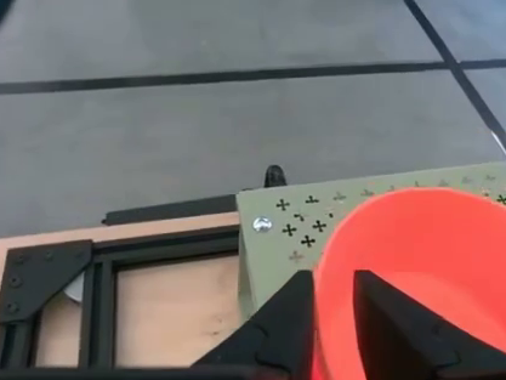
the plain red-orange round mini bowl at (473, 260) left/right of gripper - Right.
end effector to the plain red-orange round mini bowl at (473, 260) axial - 50 mm.
